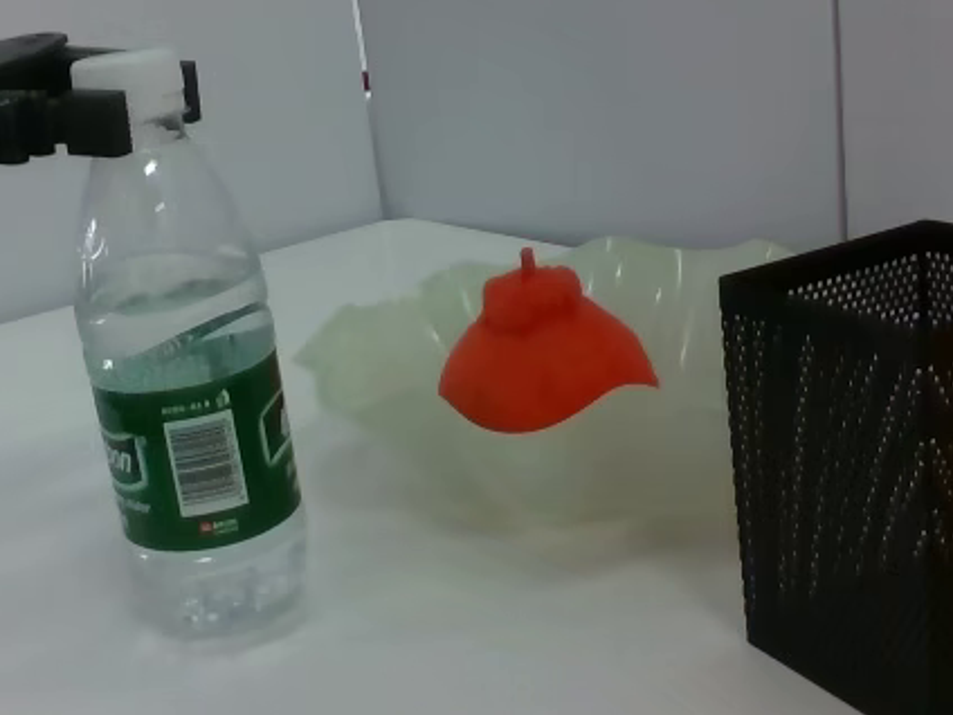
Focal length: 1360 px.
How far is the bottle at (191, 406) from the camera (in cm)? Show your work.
True size ≈ 17.7 cm
Endpoints: (121, 54), (237, 632)
Size in pixels = √((237 - 121)² + (632 - 54)²) = 590 px
Distance from the camera = focal length × true size / size in pixels = 1360 × 17.7 / 590 = 40.8 cm
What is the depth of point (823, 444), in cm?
33.9
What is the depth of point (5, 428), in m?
0.69
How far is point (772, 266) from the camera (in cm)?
36.5
